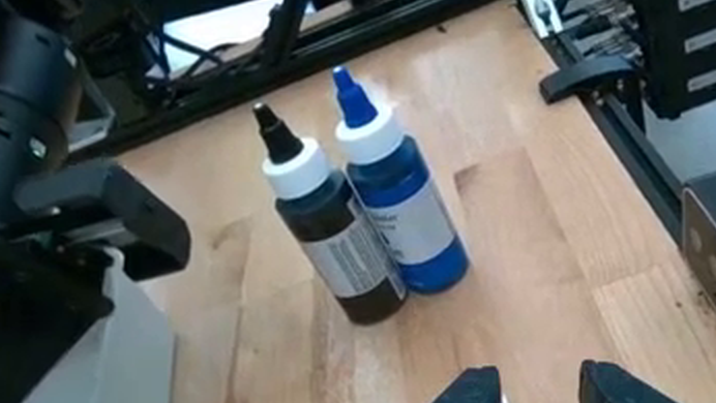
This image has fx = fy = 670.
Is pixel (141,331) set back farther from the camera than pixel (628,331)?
Yes

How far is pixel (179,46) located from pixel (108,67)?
Approximately 3.2 in

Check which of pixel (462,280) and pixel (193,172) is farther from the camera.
Pixel (193,172)

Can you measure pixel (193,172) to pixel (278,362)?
Approximately 10.8 in

